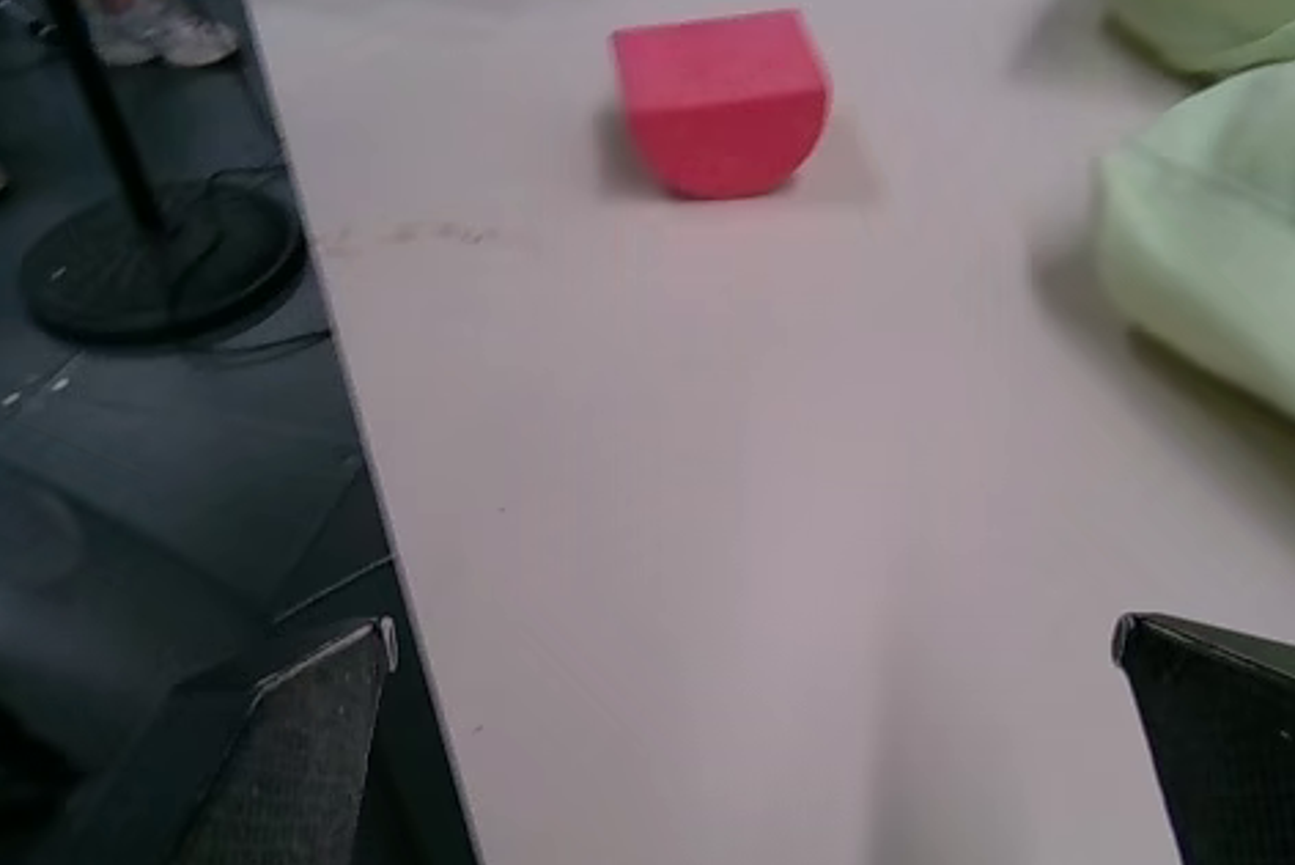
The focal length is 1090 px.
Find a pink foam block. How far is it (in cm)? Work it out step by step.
Position in the image: (725, 97)
Opposite edges: (630, 119), (826, 96)
Size in the image = √((826 − 630)² + (119 − 96)²) = 197 px
Real size ≈ 4.7 cm
Depth = focal length × real size / size in the image = 1090 × 4.7 / 197 = 26.0 cm
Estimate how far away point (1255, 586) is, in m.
0.18
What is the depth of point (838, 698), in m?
0.17
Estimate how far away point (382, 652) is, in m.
0.10
